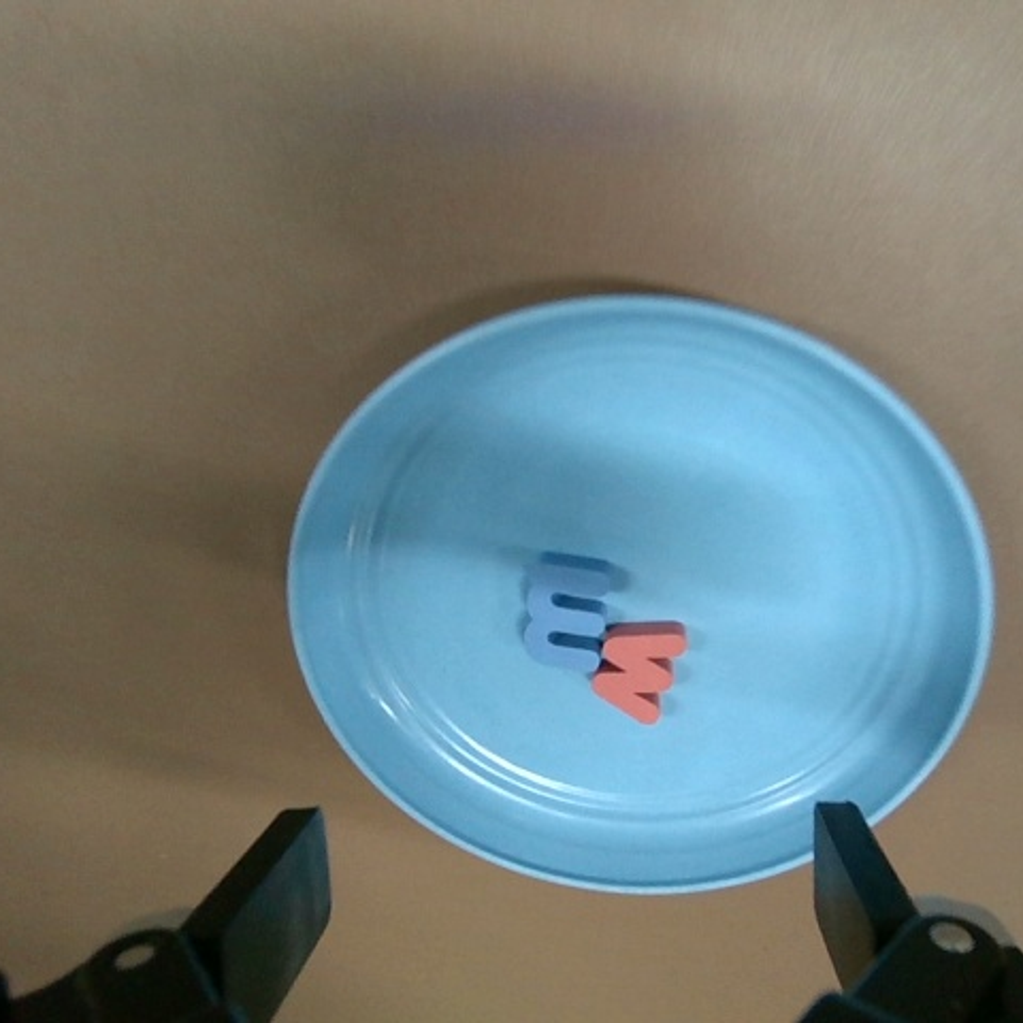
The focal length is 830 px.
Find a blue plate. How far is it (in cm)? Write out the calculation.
Position in the image: (772, 506)
Edge pixels: (290, 594), (992, 594)
Size in pixels = 992 - 290 = 702 px
Real size ≈ 19.3 cm
Depth = focal length * real size / size in pixels = 830 * 19.3 / 702 = 22.8 cm
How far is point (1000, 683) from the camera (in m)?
0.26
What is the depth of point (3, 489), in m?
0.26
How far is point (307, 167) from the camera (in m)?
0.21
